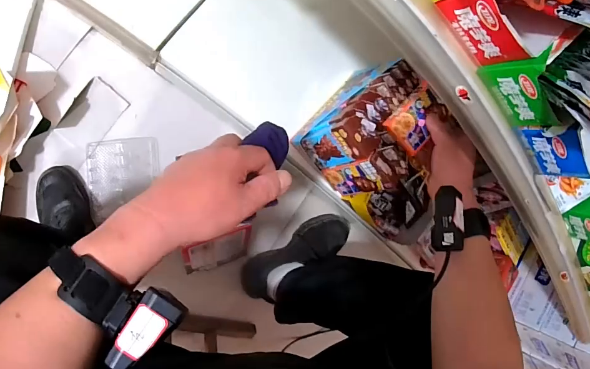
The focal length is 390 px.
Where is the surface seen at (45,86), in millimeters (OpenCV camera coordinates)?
(-473, -209, 616)

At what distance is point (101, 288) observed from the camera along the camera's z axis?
224mm

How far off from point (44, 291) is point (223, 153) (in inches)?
6.84

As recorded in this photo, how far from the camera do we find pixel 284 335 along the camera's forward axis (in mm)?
849

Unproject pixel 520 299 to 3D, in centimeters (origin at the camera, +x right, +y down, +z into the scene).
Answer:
(55.2, 25.1, 78.5)

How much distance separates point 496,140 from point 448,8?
0.15 meters

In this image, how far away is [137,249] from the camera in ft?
0.82

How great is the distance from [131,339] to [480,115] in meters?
0.35

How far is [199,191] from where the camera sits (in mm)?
277

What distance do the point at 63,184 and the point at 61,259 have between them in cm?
47.8

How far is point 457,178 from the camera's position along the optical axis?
1.552 ft

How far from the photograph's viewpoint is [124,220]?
0.843ft

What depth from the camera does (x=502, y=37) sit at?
0.25m

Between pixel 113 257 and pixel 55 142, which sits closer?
pixel 113 257

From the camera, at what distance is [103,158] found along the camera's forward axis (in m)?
0.68

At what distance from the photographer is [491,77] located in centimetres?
29.7

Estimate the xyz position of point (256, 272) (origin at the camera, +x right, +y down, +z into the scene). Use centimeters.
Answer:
(-8.2, 18.8, 80.0)

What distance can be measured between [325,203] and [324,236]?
0.302ft

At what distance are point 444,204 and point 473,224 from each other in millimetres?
49
